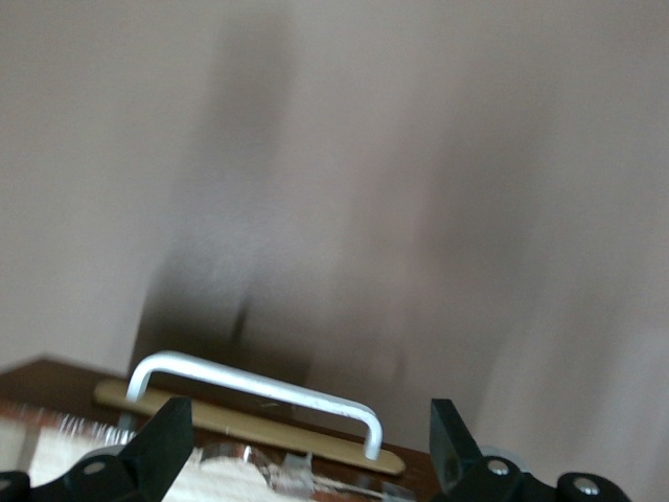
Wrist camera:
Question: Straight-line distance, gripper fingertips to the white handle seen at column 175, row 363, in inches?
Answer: 5.2

